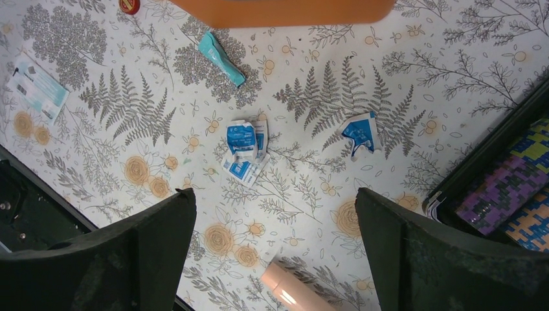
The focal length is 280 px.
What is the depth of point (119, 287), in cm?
7.8
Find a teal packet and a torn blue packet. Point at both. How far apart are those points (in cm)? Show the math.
Teal packet: pixel (210, 48), depth ≈ 32.6 cm
Torn blue packet: pixel (359, 127), depth ≈ 29.2 cm
Difference across the image ≈ 19.0 cm
Depth difference = 32.6 - 29.2 = 3.4 cm
Distance = √(difference across the image² + depth difference²) = √(19.0² + 3.4²) = 19.3 cm
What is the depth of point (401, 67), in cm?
28.1
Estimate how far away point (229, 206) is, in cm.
34.8
